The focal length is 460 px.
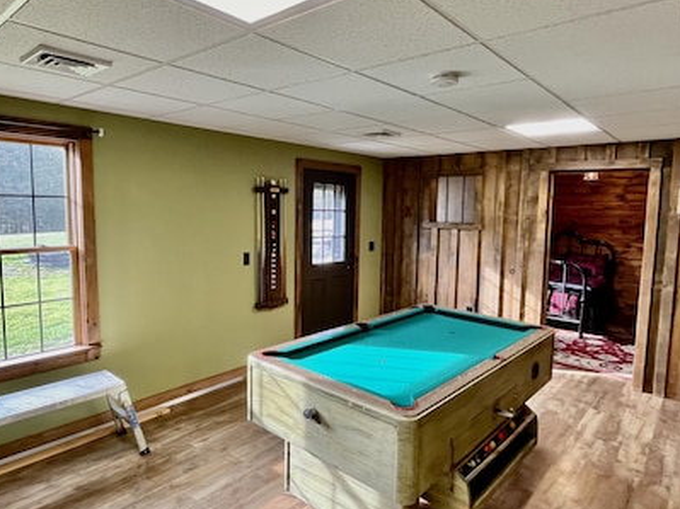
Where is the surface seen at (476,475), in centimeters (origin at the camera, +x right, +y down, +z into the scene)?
(70, 115, 240)

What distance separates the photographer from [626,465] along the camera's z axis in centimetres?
311

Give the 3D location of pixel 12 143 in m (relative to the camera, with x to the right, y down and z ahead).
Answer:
(-2.15, -0.73, 2.94)

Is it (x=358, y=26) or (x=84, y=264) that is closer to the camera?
(x=358, y=26)

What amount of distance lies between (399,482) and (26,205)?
115 inches

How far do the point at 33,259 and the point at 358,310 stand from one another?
3.74 meters

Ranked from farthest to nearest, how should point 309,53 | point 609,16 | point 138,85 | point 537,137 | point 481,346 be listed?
1. point 537,137
2. point 481,346
3. point 138,85
4. point 309,53
5. point 609,16

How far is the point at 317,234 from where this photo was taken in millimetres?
5242

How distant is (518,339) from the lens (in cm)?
308

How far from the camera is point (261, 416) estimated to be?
8.25ft

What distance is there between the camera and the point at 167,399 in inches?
150

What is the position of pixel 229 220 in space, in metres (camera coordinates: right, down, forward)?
(-1.04, -0.32, 4.23)

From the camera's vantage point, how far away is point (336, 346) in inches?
116

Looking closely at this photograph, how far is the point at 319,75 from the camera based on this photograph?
2.25 meters

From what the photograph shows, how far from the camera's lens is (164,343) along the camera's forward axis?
12.4 ft

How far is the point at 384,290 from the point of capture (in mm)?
6272

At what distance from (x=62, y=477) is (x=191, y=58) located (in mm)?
2621

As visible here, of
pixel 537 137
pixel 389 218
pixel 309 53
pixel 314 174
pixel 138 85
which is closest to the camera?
pixel 309 53

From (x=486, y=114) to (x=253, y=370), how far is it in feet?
7.45

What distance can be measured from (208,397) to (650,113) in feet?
13.1

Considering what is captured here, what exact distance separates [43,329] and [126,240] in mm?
831

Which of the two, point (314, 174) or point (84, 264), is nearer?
point (84, 264)
